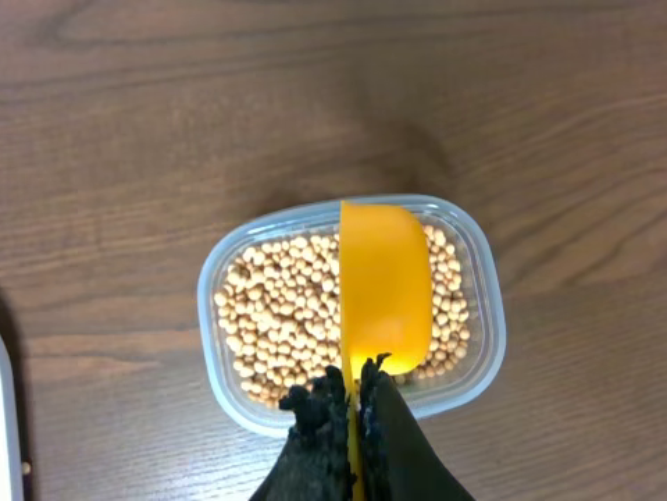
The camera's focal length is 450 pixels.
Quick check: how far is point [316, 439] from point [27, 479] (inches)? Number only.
13.0
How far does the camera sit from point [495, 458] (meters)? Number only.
0.307
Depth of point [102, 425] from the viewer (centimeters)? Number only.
30.6
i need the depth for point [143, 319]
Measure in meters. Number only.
0.311
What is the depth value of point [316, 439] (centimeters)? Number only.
7.2
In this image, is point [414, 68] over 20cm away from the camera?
yes
